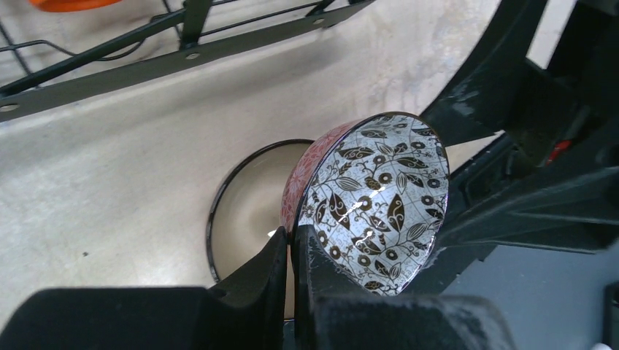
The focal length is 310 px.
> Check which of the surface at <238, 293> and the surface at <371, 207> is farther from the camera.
surface at <371, 207>
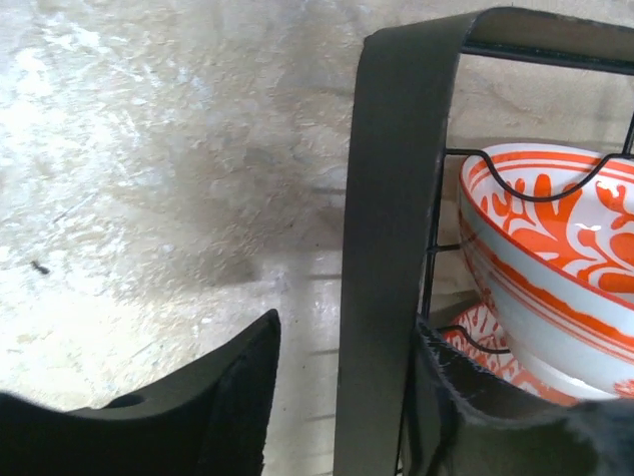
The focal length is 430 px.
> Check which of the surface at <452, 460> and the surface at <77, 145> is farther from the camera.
surface at <77, 145>
